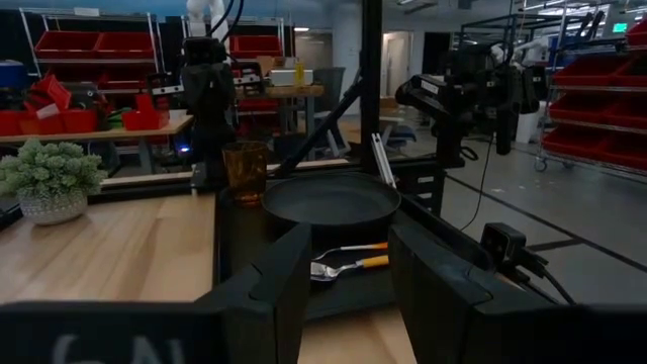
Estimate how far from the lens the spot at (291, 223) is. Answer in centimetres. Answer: 51.9 centimetres
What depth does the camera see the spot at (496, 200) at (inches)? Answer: 123.3 inches
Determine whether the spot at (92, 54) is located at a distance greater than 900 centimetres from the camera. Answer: No
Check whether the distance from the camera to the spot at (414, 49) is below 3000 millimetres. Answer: No
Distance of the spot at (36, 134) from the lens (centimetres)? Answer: 190.4 centimetres
